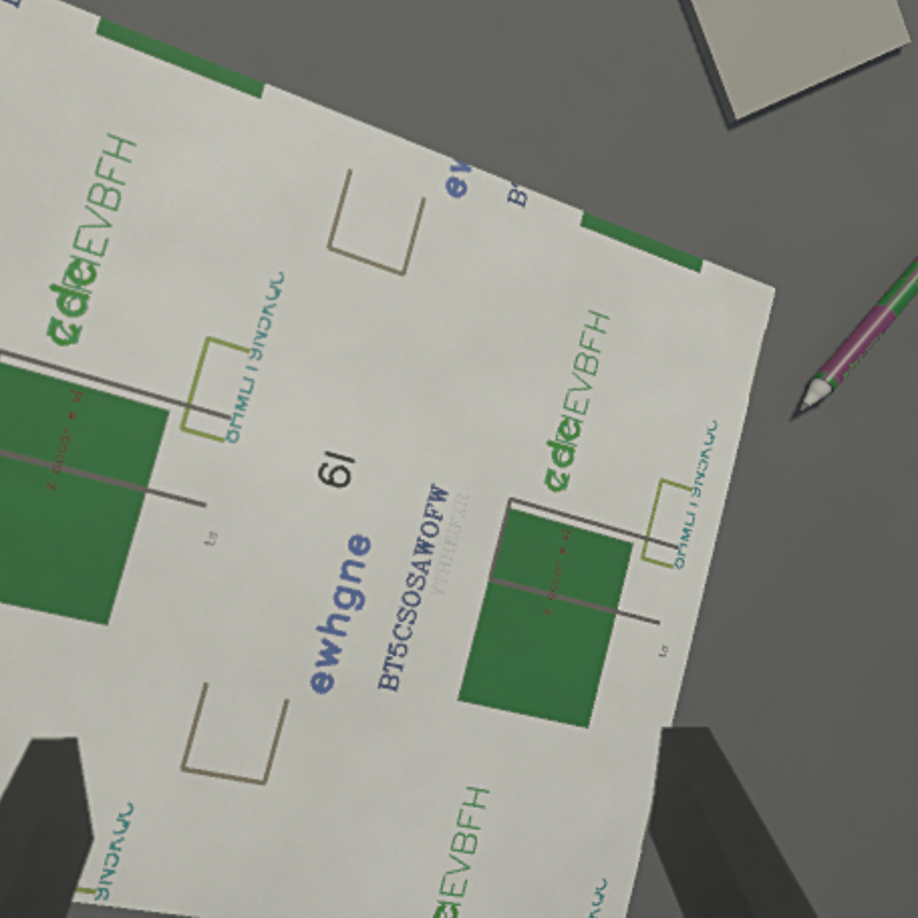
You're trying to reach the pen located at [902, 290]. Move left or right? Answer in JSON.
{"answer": "right"}
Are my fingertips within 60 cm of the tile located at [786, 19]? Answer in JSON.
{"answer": true}
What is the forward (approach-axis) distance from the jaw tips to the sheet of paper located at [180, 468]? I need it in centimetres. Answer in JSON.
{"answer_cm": 8.9}
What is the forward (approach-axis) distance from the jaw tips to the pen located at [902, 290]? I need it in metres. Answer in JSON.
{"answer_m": 0.161}
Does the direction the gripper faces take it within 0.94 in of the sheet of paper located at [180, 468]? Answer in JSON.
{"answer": false}
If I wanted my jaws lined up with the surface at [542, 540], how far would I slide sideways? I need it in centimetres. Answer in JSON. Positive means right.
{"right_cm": 5.1}
